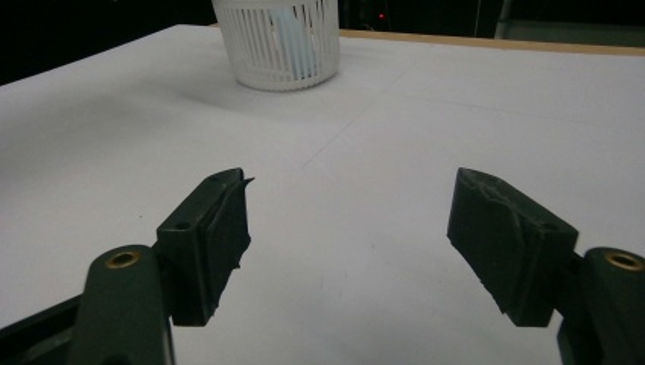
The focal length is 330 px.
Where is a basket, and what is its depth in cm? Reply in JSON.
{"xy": [277, 46], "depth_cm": 30.3}
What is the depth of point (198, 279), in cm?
6.8
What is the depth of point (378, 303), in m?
0.15
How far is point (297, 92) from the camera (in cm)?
33.6
